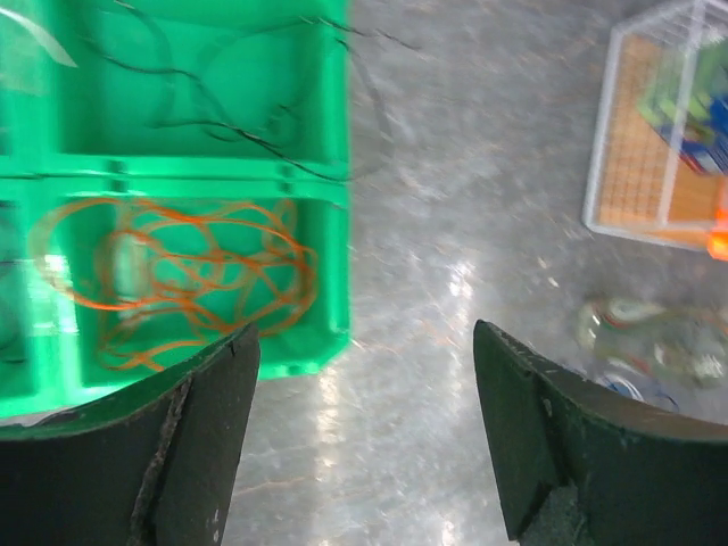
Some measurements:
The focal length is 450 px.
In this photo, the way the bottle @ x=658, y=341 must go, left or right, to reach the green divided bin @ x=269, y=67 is left.
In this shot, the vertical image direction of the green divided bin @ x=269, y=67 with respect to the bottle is up.
